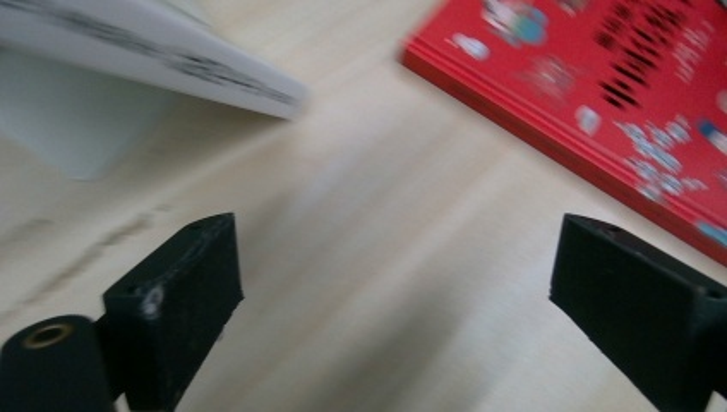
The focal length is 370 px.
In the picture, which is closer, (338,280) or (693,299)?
(693,299)

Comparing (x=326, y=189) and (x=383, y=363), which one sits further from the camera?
(x=326, y=189)

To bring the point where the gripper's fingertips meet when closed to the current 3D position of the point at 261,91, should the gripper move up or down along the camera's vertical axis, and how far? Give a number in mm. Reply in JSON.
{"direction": "up", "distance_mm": 48}

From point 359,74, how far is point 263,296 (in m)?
0.105

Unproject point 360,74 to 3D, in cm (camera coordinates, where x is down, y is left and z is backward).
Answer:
(-6.0, 0.1, -17.1)

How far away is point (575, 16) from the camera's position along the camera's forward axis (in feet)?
0.585

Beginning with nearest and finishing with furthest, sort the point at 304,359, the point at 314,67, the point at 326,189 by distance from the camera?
the point at 304,359 < the point at 326,189 < the point at 314,67

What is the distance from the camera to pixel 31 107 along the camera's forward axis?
0.506ft

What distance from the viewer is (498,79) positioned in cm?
16.3

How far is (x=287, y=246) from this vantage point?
142 millimetres

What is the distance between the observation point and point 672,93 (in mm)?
167

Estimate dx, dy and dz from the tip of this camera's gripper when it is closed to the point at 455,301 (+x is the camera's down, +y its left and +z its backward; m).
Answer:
(0.028, -0.025, -0.025)

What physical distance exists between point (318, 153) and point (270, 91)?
0.032 m

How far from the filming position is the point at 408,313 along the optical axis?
0.447 feet

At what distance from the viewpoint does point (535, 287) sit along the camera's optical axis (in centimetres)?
14.2

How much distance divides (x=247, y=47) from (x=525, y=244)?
0.150 m

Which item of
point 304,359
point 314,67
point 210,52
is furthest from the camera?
point 314,67

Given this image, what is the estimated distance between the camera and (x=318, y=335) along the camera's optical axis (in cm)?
13.2

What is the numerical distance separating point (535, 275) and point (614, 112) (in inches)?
3.23

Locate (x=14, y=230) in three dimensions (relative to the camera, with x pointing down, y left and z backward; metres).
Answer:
(0.009, 0.130, -0.138)

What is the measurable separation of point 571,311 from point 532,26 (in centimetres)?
14.2

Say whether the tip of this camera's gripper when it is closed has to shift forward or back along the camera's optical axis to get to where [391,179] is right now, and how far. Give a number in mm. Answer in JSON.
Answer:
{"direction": "forward", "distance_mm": 40}

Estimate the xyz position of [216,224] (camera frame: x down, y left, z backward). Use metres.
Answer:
(0.004, 0.033, -0.083)

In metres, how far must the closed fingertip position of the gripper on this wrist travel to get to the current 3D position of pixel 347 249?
0.034

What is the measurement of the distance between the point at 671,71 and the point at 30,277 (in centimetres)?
27.9

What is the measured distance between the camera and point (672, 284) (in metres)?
0.065

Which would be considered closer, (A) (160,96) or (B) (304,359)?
(B) (304,359)
